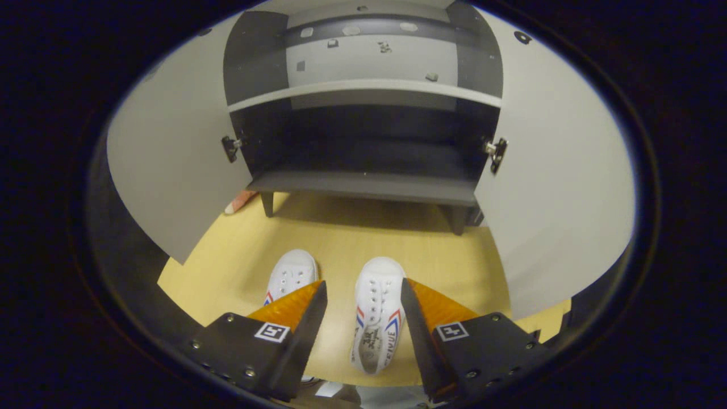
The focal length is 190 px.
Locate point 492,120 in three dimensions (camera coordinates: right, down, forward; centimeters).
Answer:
(21.1, -16.7, 21.3)

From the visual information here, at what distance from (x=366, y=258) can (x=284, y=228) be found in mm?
220

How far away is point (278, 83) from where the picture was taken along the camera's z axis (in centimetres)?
36.9

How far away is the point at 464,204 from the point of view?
0.293 meters

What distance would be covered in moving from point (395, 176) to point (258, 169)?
324 mm

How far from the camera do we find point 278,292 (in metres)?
0.244

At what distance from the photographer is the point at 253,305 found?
25.6cm

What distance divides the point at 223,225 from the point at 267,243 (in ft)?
0.659

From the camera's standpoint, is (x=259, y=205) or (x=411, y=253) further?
(x=259, y=205)

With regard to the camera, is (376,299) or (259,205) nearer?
(376,299)

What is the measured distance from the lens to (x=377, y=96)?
43.7cm

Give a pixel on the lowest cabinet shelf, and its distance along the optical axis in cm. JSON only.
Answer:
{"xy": [363, 184], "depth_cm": 33.5}

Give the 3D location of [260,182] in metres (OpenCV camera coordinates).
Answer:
(-0.236, -0.068, 0.363)

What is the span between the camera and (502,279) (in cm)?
27.7

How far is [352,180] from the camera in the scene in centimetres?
34.7

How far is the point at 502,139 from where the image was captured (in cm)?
18.8

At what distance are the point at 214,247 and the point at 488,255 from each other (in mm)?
679

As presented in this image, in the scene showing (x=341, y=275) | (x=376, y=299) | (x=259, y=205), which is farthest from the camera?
(x=259, y=205)
